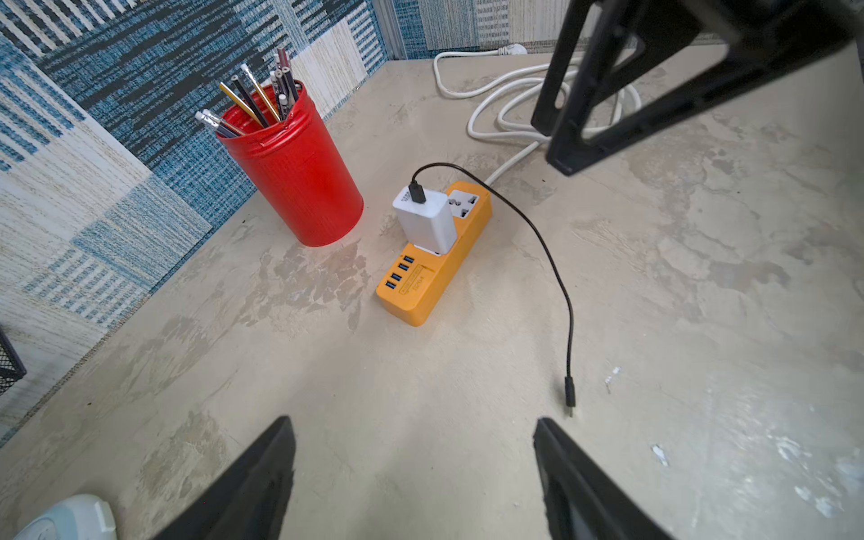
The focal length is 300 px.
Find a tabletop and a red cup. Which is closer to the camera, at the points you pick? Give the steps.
Tabletop: pixel (700, 326), depth ~ 22.7 cm
Red cup: pixel (290, 172), depth ~ 32.2 cm
Compare the depths: 22.7 < 32.2
Closer: tabletop
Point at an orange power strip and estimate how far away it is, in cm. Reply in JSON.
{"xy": [420, 290], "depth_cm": 28.0}
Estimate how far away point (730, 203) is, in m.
0.276
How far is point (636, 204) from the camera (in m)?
0.304
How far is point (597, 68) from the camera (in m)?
0.112
